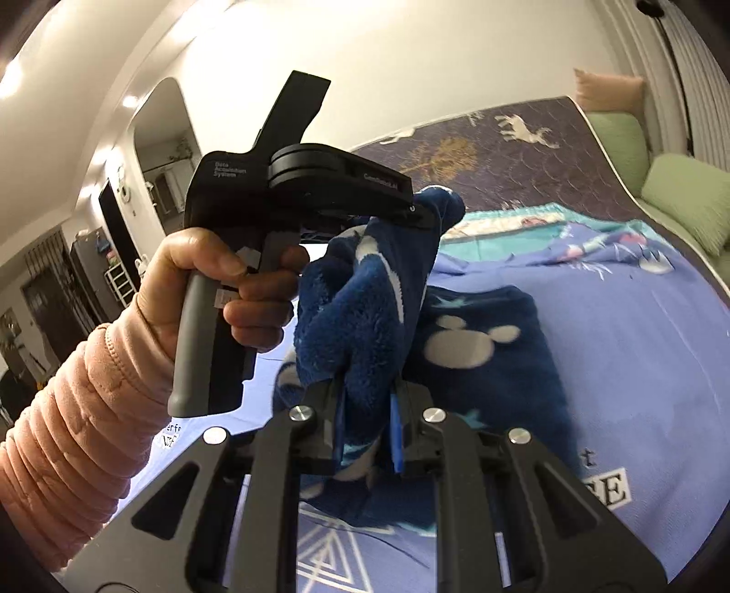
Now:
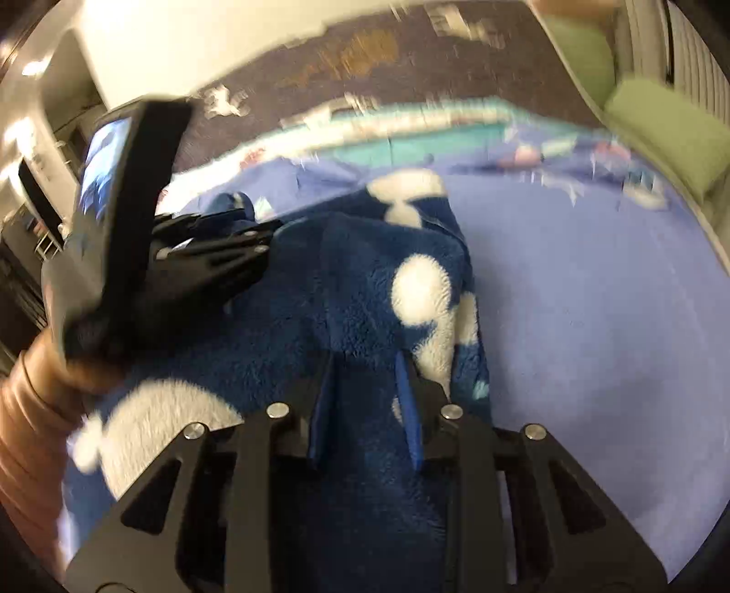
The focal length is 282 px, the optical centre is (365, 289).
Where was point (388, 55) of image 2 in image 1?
[468, 162]
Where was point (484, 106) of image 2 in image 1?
[546, 210]
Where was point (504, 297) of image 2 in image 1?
[561, 327]
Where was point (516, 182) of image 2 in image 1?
[568, 269]
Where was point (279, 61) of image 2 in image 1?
[377, 157]
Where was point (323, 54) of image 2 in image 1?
[413, 154]
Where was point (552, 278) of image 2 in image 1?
[586, 318]
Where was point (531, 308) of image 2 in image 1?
[575, 331]
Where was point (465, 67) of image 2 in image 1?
[530, 173]
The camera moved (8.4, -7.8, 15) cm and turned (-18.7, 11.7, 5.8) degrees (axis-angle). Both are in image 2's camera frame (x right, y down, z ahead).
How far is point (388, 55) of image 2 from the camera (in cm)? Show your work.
Same point in image 1: (468, 162)
Lens distortion: too large to triangulate
Depth ≈ 69.6 cm
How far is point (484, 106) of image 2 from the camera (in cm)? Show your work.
Same point in image 1: (546, 210)
Lens distortion: too large to triangulate
Depth ≈ 57.8 cm
